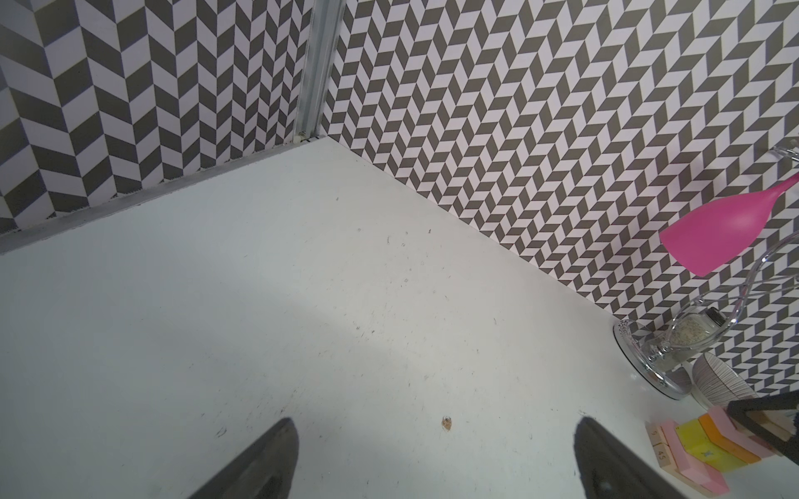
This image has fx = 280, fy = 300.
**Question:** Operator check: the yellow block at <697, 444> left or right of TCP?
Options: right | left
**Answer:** right

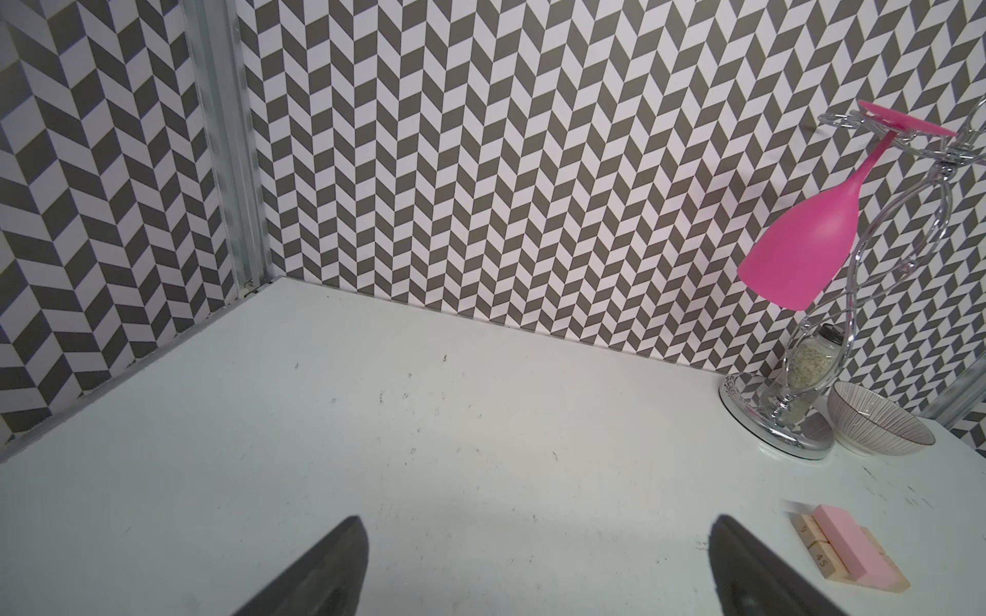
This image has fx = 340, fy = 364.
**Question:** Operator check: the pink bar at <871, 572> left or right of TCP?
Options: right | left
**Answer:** right

